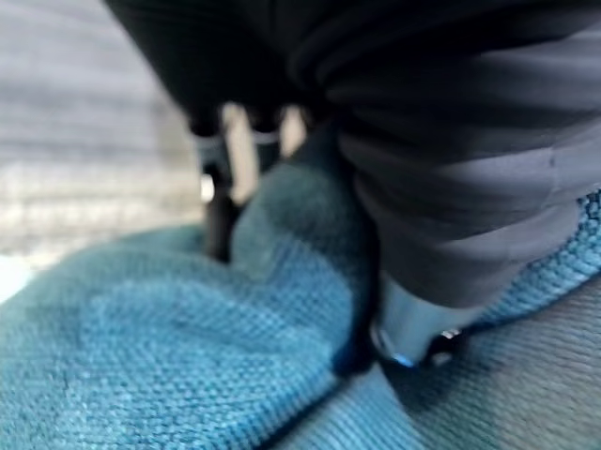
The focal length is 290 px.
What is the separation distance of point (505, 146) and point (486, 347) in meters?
0.054

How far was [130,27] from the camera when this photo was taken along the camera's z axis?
0.233ft

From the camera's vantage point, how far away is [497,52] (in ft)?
0.141

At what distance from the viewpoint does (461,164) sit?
0.052 m

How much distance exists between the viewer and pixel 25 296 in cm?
6.7

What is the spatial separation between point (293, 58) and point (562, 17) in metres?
0.045

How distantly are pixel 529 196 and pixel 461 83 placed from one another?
0.024 metres

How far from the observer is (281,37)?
0.061 m

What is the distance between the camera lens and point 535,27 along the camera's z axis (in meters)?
0.041

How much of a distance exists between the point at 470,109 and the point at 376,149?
0.018 metres

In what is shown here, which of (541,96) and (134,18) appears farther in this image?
(134,18)

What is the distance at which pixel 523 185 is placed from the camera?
0.052 m

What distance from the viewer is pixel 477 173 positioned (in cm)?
5.2

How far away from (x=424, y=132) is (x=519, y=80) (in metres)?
0.015

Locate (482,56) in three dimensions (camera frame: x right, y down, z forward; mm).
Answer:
(26, -28, 44)

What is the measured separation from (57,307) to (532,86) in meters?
0.096

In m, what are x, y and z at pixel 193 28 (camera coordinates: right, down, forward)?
(-0.026, -0.050, 0.069)

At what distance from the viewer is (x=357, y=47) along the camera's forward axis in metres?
0.052

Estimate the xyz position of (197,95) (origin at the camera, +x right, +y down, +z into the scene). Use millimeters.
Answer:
(-34, -45, 91)
